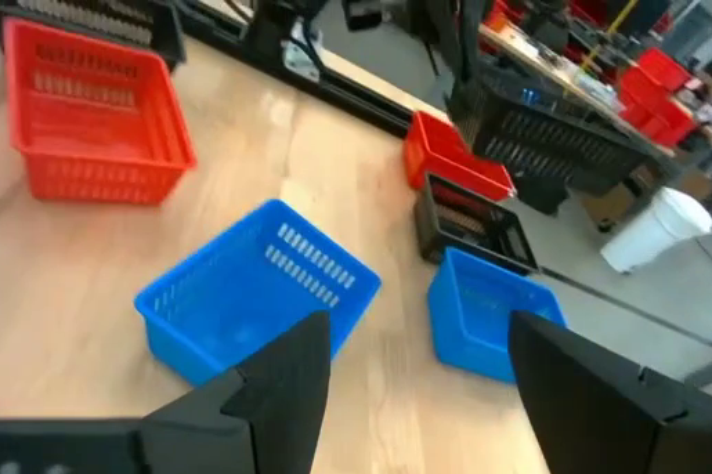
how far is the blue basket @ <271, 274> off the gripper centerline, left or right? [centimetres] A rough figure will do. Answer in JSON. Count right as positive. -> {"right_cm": -10}
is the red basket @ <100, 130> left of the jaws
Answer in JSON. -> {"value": true}
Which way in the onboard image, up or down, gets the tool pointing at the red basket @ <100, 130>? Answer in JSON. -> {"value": "up"}
